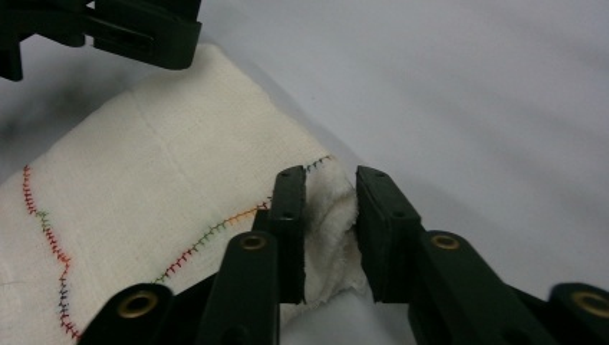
How far back from the lens is the spot at [489, 249]? Use cm. Leave out the unit.

10.6

Give the depth of the spot at [244, 166] relative to the camera. Use cm. Leave out the unit.

11.5

how far is the spot at [366, 299] from the spot at [16, 166] in real life
Use cm. Leave out the unit.

19.8

what's the real distance the spot at [155, 217] to the spot at [285, 115]
Use cm. Leave out the unit.

6.2

Find the depth of the spot at [155, 217]. Use cm. Leave out the unit.

10.9

Given the spot at [366, 299] and the spot at [500, 23], return the one closer to the camera.

spot at [366, 299]

